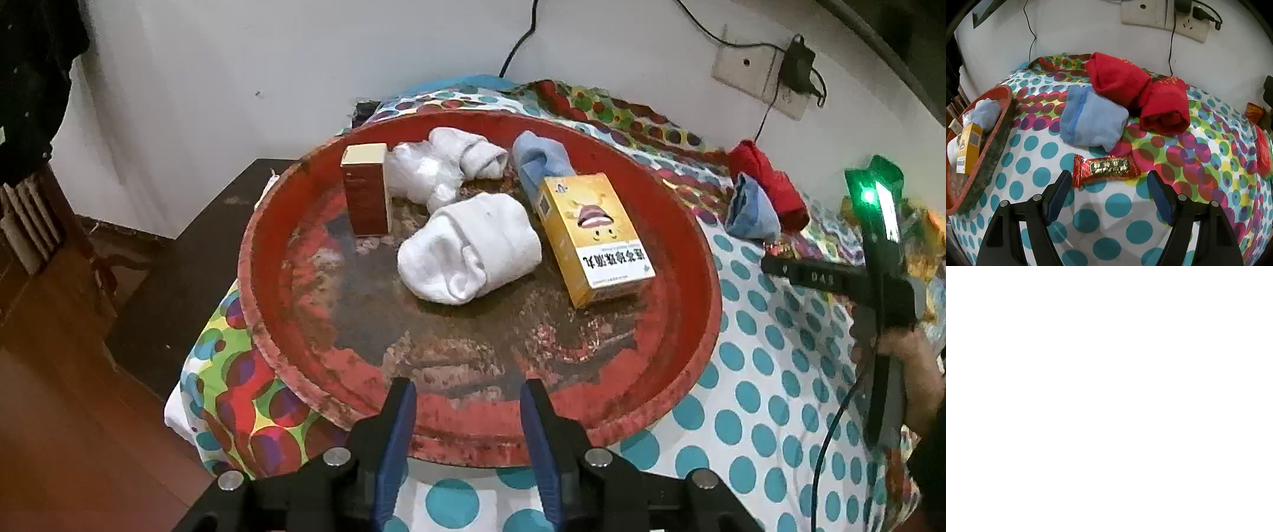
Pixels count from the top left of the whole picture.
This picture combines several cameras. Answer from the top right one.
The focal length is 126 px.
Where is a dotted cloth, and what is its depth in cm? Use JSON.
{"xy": [1119, 204], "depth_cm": 10.6}
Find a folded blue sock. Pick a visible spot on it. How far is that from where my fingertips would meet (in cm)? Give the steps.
Where the fingertips would meet: pixel (1110, 173), depth ≈ 12.9 cm
Folded blue sock: pixel (1092, 120), depth ≈ 11.8 cm
Forward = object depth - fingertip depth = 11.8 - 12.9 = -1.1 cm
Right of the fingertips ≈ -1.7 cm
Down from the fingertips ≈ -5.4 cm
Distance = sqrt(forward^2 + right^2 + down^2) = sqrt((-1.1)^2 + (-1.7)^2 + (-5.4)^2) = 5.8 cm
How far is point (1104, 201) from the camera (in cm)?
10.8
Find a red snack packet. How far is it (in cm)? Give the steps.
Location: (1106, 167)
Edges: (1073, 171), (1138, 167)
Span in the image = sqrt((1138 - 1073)^2 + (171 - 167)^2) = 65 px
Real span ≈ 6.4 cm
Depth = focal length * real span / span in the image = 126 * 6.4 / 65 = 12.4 cm
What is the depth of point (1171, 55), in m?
0.19
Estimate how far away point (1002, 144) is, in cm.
13.6
